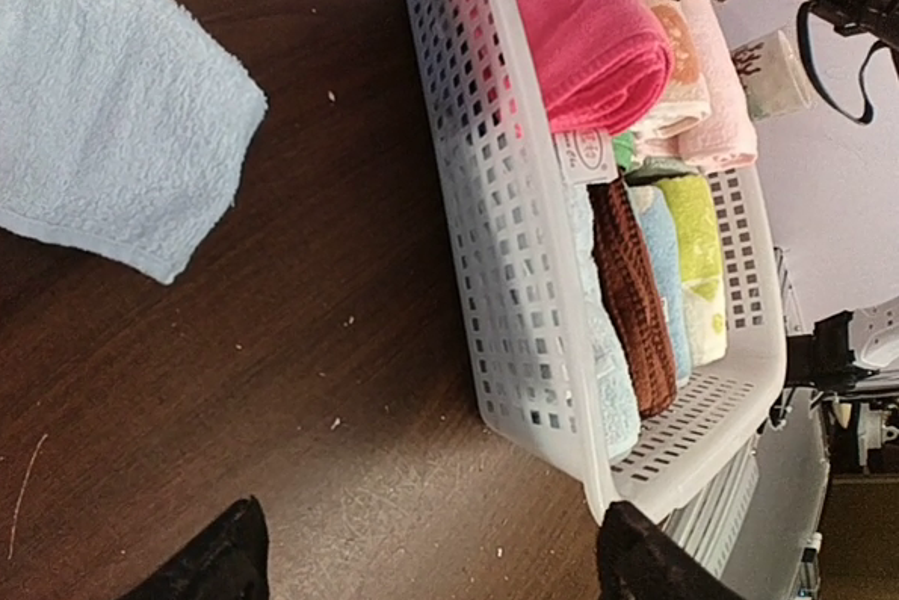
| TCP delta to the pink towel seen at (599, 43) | 6.2 cm right, 9.4 cm up, 12.9 cm forward. |
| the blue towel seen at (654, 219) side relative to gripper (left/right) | Right. |
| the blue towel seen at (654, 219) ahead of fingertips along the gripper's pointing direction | 21.9 cm. |
